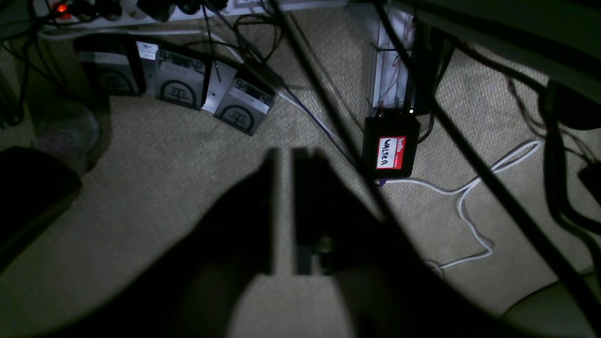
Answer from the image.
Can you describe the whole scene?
Dark, blurry gripper fingers reach in from the bottom over a greyish-brown surface. Black and white cables run across the view, and a small black box with a red and white label sits right of centre. At the upper left are three dark, flat pieces with pale markings, near a small glowing red light.

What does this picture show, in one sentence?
It shows a dim, top-down view of a greyish surface with cables, some dark devices and a blurry dark gripper in the foreground.

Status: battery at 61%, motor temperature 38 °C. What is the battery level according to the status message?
The battery is at 61%.

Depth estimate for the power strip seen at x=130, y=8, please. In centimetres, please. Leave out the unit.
41.3

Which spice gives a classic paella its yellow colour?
Saffron

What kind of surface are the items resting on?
A plain greyish-brown surface

